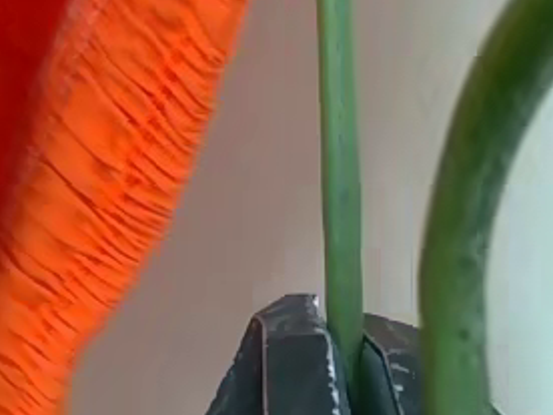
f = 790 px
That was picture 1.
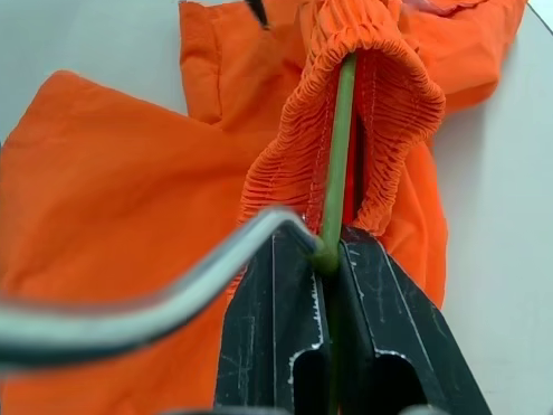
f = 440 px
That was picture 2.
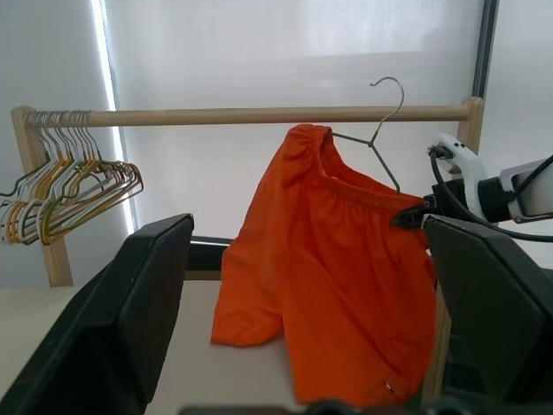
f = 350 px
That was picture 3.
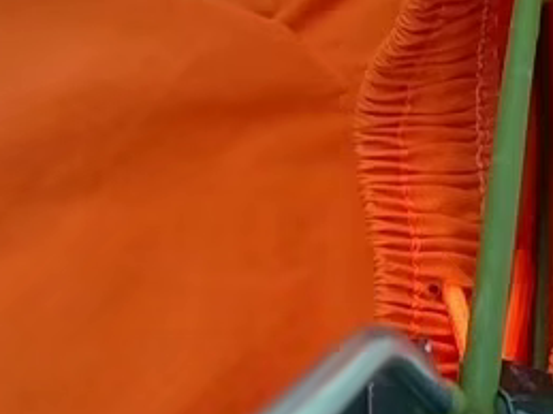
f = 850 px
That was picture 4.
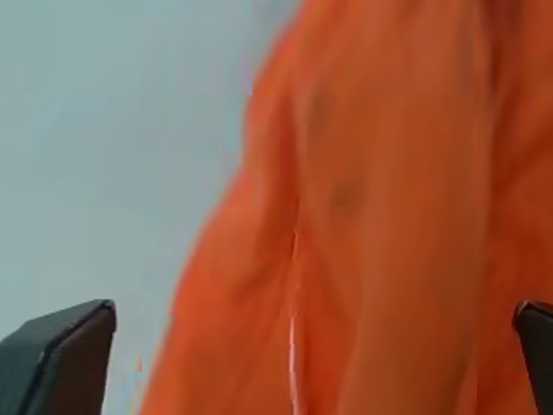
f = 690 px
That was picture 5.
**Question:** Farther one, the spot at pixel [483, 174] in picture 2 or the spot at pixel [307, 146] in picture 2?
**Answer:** I'd go with the spot at pixel [483, 174] in picture 2.

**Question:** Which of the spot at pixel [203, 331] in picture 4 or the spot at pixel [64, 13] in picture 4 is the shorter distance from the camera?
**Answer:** The spot at pixel [203, 331] in picture 4 is nearer.

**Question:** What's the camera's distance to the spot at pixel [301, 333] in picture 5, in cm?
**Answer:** About 19.6 cm.

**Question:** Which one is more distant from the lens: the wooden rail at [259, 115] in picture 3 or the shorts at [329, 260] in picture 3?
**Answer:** The wooden rail is more distant.

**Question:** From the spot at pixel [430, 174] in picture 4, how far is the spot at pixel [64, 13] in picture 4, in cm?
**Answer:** Best guess: 18.3 cm.

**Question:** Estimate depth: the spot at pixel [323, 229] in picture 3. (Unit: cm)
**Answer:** The spot at pixel [323, 229] in picture 3 sits about 54.2 cm away.

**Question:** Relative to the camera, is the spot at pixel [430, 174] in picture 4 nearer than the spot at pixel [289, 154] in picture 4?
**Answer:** yes

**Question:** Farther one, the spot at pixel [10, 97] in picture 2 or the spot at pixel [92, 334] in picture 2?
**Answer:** The spot at pixel [10, 97] in picture 2 sits farther back.

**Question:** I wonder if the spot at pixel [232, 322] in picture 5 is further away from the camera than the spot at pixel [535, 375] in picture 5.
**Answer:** yes

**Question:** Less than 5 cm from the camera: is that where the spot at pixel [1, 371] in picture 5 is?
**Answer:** no

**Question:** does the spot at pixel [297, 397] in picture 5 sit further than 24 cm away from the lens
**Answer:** no

